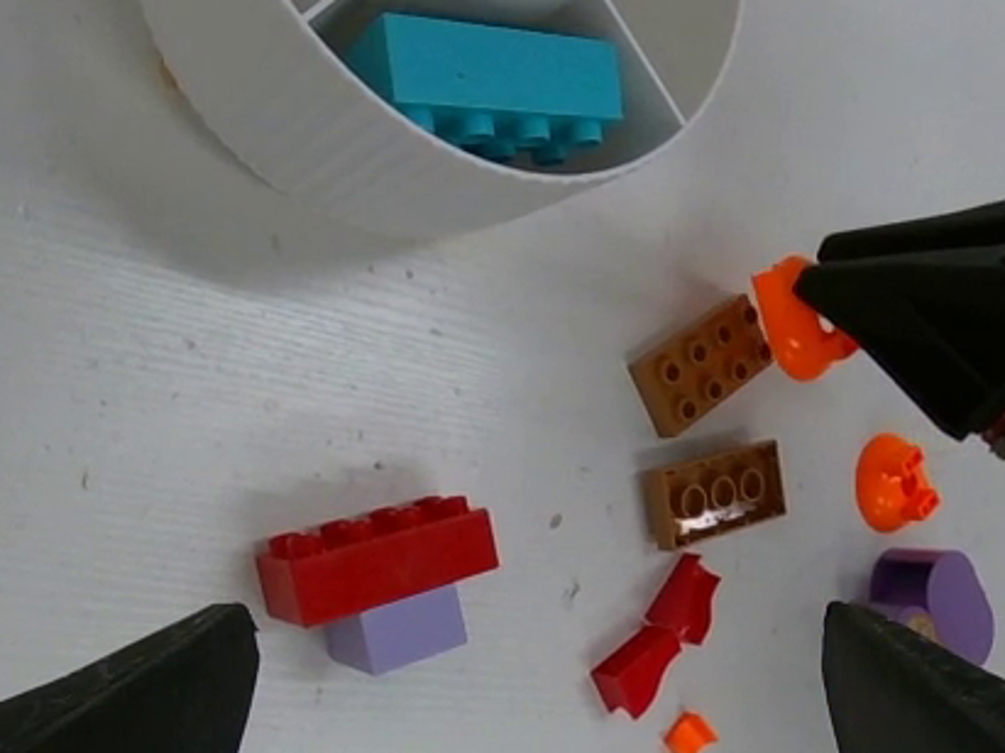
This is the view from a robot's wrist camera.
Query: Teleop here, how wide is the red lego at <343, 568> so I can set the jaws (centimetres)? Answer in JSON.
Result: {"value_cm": 2.6}
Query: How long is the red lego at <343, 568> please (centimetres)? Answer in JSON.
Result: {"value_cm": 6.7}
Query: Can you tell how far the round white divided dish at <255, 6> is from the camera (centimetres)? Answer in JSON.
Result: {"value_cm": 19.4}
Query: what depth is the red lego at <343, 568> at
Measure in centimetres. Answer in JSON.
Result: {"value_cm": 26.6}
